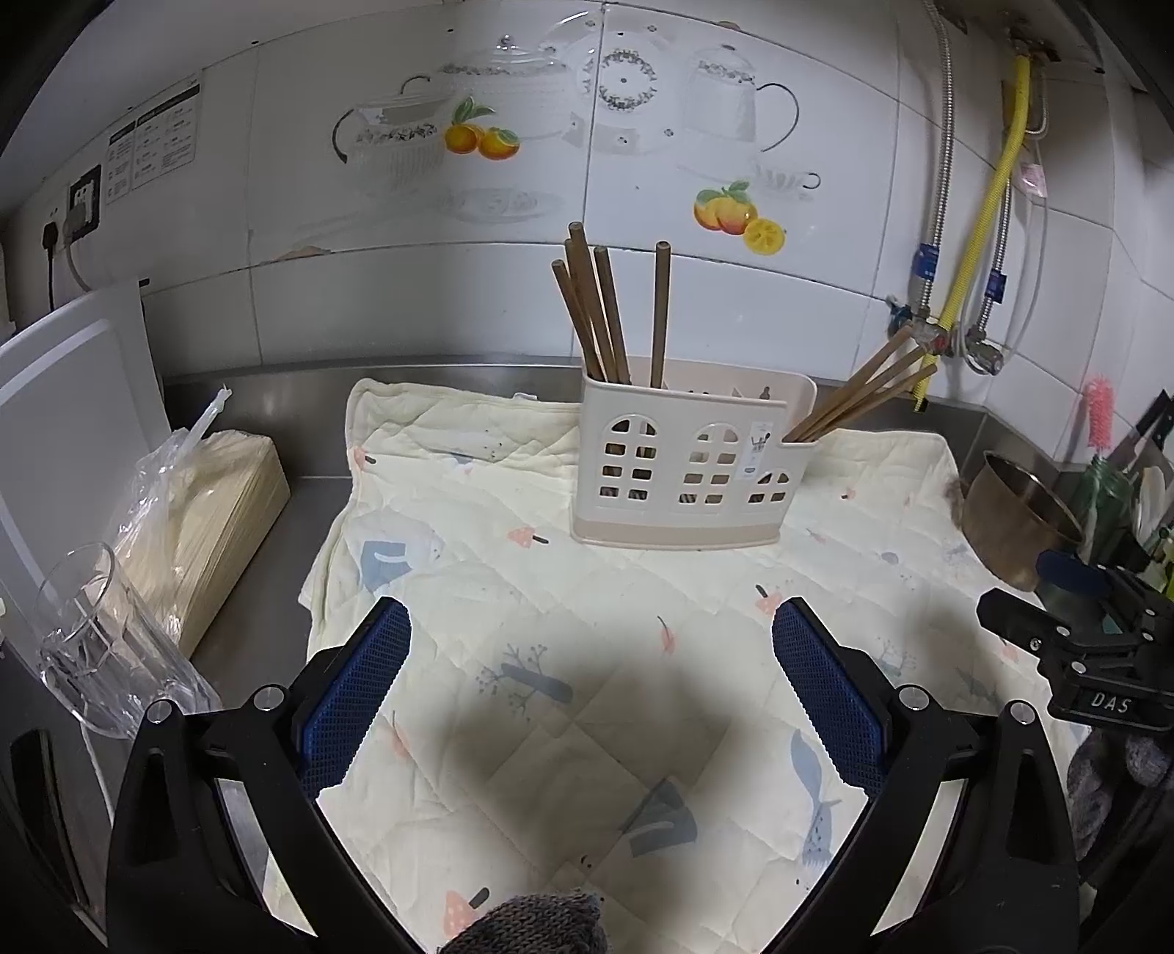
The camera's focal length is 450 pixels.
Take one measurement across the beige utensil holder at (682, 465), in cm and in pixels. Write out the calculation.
Real size: about 15.4 cm
Opposite edges: (687, 548), (703, 362)
Apparent size = sqrt((703 - 687)^2 + (548 - 362)^2) = 187 px
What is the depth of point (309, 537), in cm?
34.7
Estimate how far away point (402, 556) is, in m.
0.321
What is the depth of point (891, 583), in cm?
34.7
